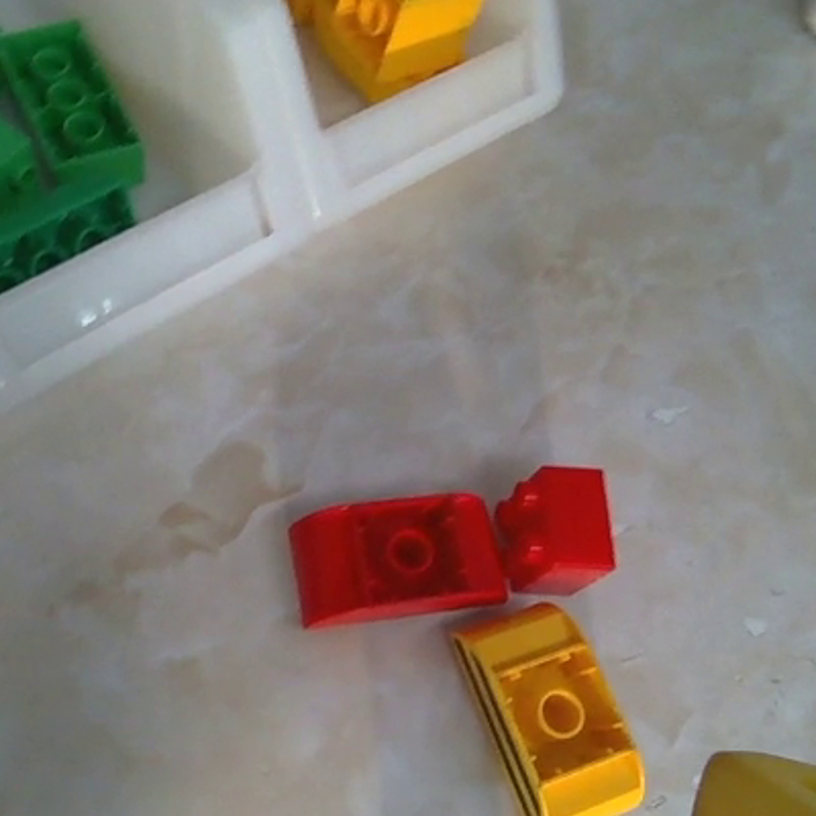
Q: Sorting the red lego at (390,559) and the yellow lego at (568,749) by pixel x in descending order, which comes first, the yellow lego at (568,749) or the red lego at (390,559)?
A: The yellow lego.
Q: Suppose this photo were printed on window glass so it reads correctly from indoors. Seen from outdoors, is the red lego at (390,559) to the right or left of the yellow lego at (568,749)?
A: Right.
